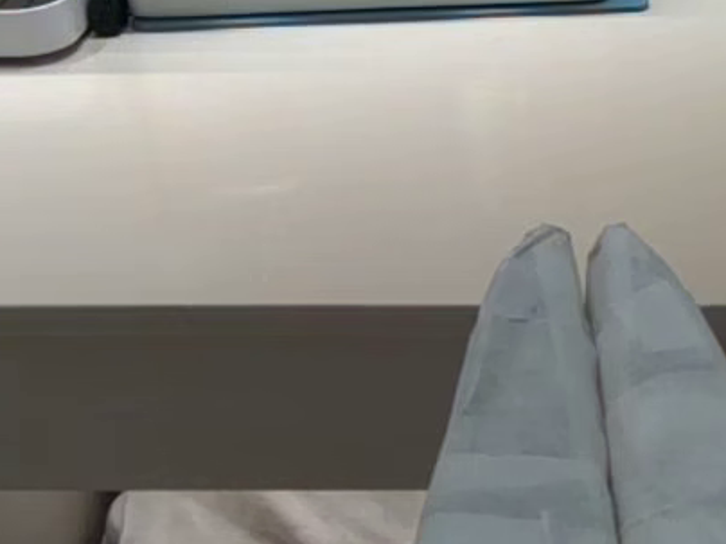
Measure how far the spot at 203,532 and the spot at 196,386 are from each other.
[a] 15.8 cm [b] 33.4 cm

[b]

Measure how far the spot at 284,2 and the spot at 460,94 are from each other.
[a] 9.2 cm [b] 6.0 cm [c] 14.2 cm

[c]

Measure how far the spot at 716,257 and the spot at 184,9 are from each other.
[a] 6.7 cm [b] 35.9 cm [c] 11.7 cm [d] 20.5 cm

[b]

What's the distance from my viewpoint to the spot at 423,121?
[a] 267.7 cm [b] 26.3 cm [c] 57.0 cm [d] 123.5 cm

[c]

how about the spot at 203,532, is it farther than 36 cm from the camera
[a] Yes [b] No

[a]

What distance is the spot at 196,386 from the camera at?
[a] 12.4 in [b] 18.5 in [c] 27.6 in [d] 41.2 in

[b]

